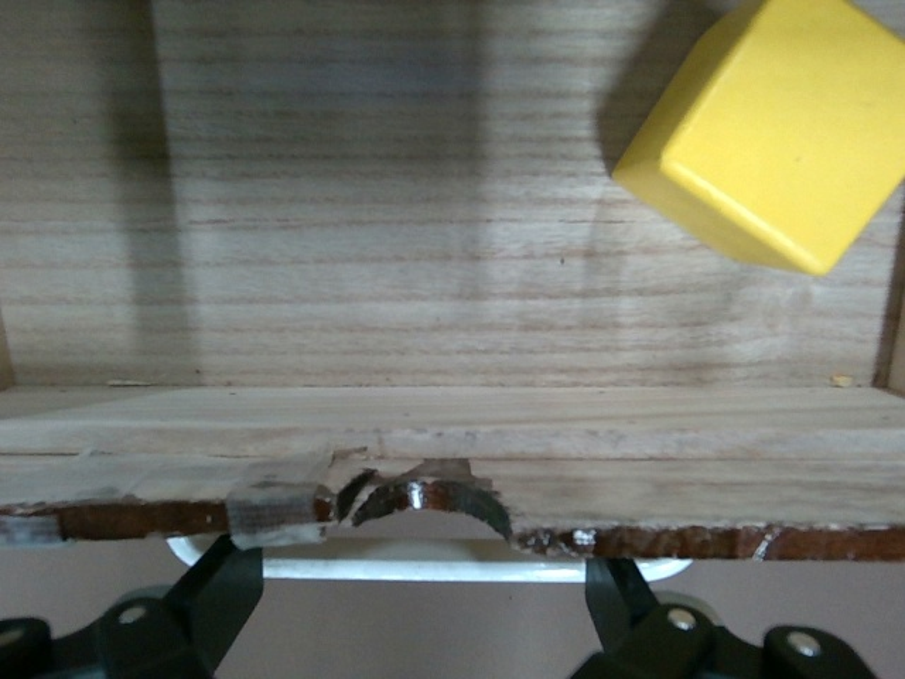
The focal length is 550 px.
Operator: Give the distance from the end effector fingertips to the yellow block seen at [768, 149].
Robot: I'd put it at 14.3 cm.
